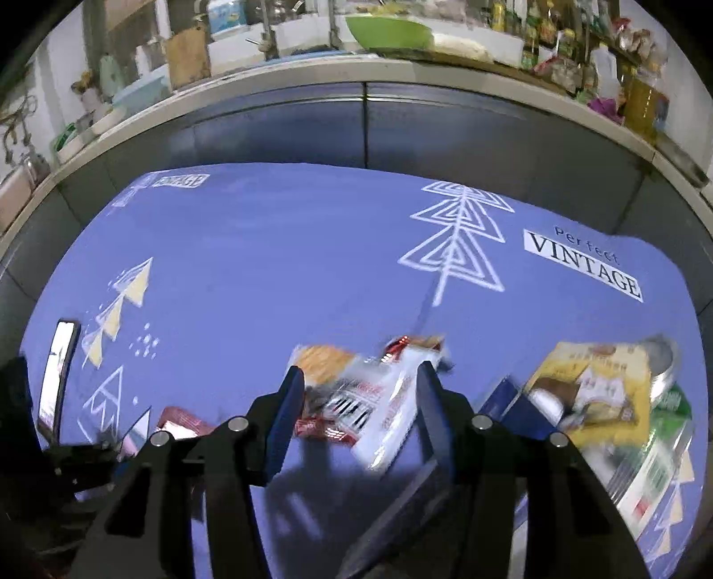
From the lens, the spot at pixel (156, 242) is about 258 mm away.
From the lens, the spot at pixel (139, 400) is about 153 mm away.
From the lens, the spot at pixel (397, 106) is about 397 mm away.
